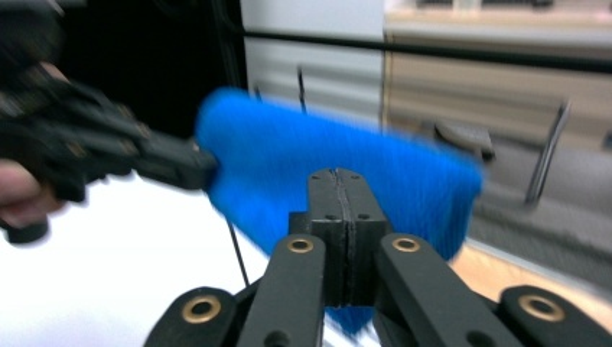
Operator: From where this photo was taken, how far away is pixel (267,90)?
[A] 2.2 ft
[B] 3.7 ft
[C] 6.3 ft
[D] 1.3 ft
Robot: C
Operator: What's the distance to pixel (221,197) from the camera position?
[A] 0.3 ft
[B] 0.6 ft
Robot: B
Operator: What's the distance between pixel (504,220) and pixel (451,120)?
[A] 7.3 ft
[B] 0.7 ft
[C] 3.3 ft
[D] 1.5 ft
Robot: D
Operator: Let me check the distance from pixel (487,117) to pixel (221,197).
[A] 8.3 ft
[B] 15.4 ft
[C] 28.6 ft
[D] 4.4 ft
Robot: D
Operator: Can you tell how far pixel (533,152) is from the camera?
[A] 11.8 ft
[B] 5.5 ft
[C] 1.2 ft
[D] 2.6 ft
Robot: B
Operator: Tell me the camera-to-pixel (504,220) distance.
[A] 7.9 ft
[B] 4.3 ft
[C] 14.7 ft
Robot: B
